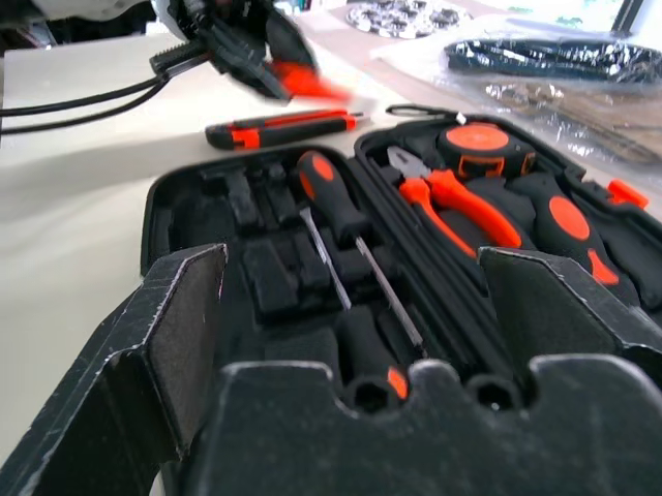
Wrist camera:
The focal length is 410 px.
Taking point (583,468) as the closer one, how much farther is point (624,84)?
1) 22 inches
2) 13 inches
2)
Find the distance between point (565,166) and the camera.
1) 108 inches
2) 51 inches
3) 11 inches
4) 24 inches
3)
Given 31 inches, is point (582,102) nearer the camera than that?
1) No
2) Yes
2)
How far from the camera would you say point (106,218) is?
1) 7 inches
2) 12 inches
2)
